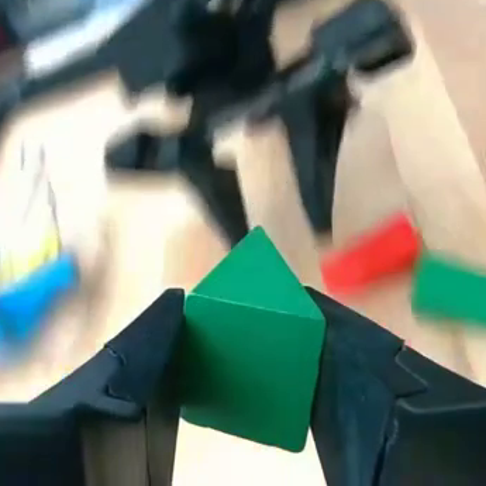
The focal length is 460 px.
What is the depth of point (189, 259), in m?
0.366
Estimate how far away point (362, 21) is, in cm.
19.7
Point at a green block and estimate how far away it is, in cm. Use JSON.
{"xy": [462, 295], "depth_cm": 24.3}
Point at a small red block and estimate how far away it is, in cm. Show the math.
Pixel: (378, 255)
Opposite edges: (359, 238), (381, 276)
Size in pixels = √((381 − 359)² + (276 − 238)²) = 44 px
True size ≈ 2.6 cm
Depth = focal length × true size ÷ size in pixels = 460 × 2.6 ÷ 44 = 27.2 cm
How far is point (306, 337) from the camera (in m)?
0.084
